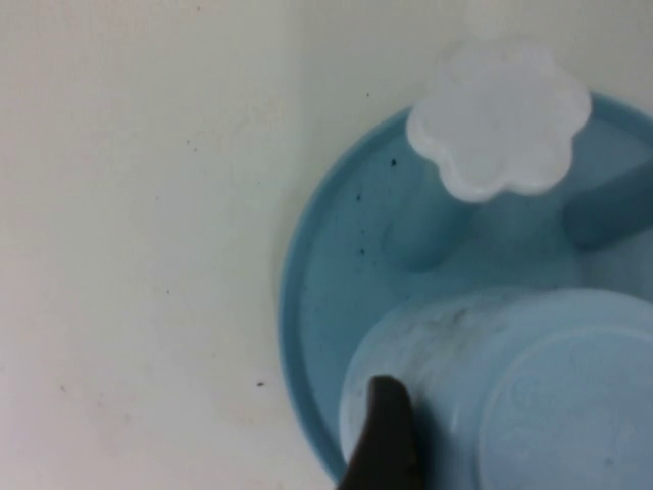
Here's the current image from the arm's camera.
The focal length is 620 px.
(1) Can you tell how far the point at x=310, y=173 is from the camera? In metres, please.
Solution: Roughly 0.265 metres
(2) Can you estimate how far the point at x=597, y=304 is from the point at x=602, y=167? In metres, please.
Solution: Roughly 0.175 metres
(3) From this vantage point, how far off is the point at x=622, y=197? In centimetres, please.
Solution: Roughly 23.0 centimetres
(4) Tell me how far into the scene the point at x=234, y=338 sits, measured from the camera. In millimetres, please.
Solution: Roughly 254 millimetres
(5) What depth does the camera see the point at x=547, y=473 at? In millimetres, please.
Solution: Roughly 100 millimetres
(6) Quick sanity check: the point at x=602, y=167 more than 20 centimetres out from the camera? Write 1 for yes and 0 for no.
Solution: 1
